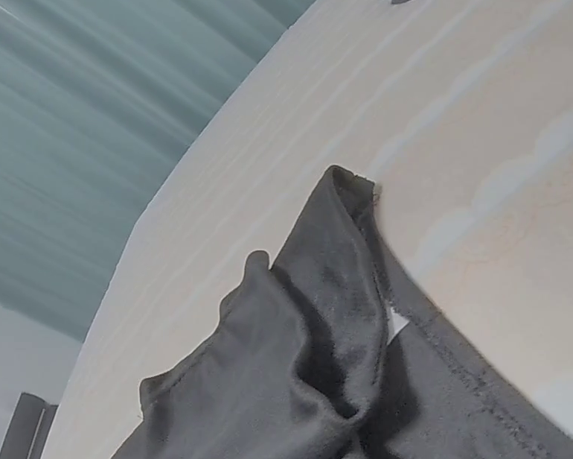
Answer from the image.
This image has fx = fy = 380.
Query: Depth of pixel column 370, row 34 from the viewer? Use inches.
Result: 14.5 inches, roughly.
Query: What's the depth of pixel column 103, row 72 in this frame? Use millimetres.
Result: It's roughly 1516 millimetres from the lens.
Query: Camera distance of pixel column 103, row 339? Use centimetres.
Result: I'd say 68.0 centimetres.
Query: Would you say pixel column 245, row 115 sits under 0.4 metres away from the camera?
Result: no
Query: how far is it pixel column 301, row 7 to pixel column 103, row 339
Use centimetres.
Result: I'd say 133.1 centimetres.
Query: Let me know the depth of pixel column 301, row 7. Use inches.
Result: Around 55.5 inches.
